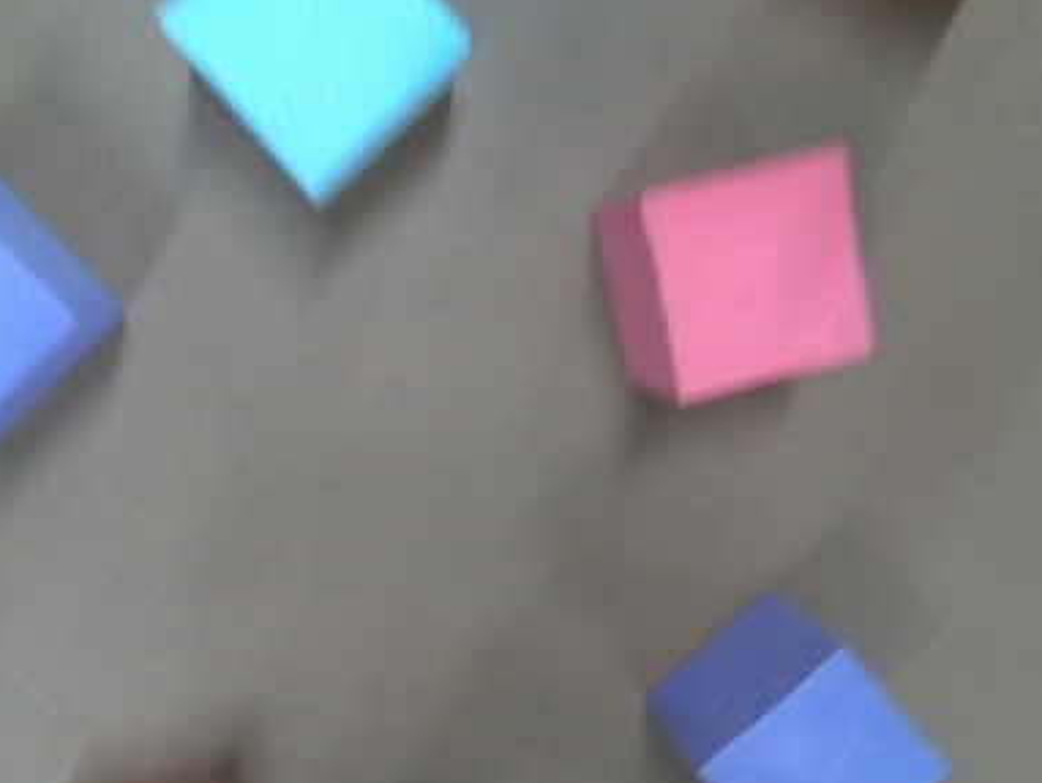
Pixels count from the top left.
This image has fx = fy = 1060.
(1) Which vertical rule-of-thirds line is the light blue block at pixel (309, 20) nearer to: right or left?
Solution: left
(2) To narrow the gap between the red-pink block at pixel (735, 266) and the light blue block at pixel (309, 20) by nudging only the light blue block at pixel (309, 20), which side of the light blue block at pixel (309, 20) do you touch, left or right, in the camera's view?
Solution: left
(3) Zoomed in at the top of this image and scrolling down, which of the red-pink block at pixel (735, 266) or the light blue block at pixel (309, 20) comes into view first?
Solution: the light blue block
